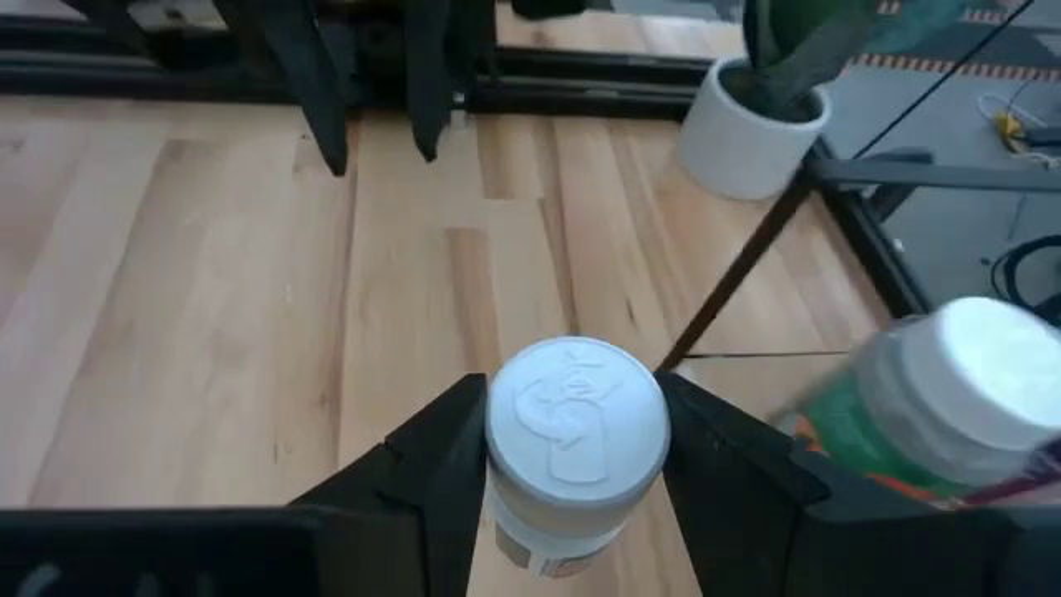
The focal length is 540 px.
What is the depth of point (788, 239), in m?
0.423
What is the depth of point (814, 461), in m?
0.068
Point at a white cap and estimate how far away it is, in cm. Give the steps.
Location: (982, 349)
Edge pixels: (981, 297), (981, 443)
Span in the image = 443 - 297 = 146 px
Real span ~ 5.1 cm
Depth = focal length * real span / span in the image = 540 * 5.1 / 146 = 18.9 cm
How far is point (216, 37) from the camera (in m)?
0.222
